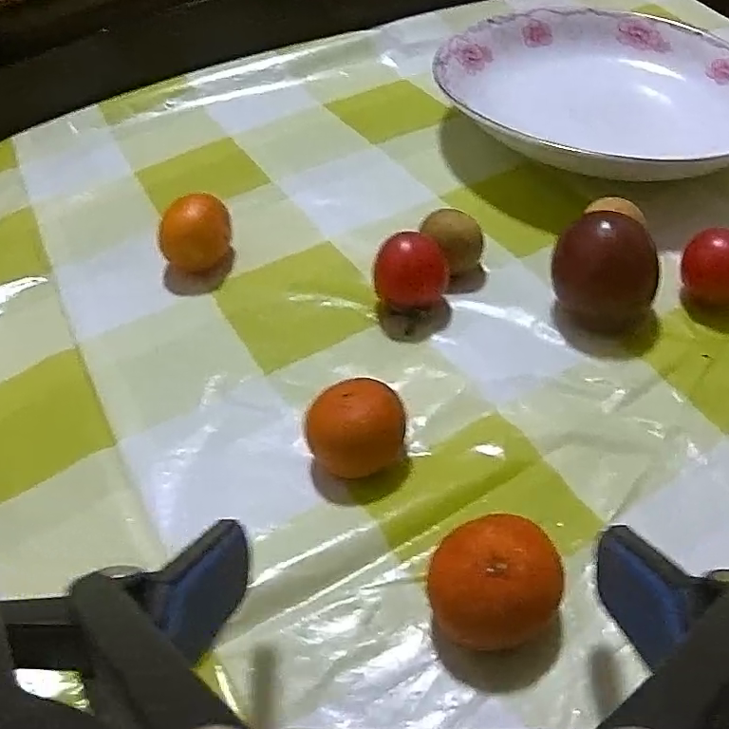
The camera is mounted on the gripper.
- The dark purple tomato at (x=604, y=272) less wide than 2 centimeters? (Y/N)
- N
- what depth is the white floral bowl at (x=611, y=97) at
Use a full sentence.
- Measured from the camera, the white floral bowl at (x=611, y=97) is 37.0 centimeters away.
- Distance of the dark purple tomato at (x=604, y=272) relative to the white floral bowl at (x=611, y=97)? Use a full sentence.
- The 3D distance between the white floral bowl at (x=611, y=97) and the dark purple tomato at (x=604, y=272) comes to 18.2 centimeters.
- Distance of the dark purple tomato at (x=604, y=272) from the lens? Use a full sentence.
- The distance between the lens and the dark purple tomato at (x=604, y=272) is 24.0 centimeters.
